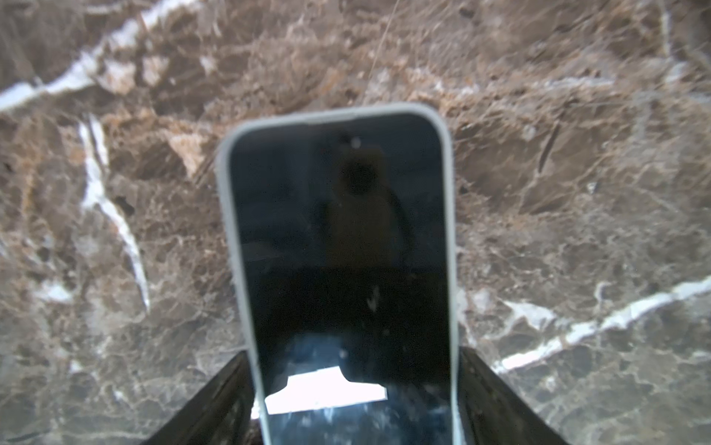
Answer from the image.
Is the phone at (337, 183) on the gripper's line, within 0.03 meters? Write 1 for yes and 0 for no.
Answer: 0
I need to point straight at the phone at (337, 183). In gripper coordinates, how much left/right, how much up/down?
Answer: 0.005 meters to the left / 0.061 meters up
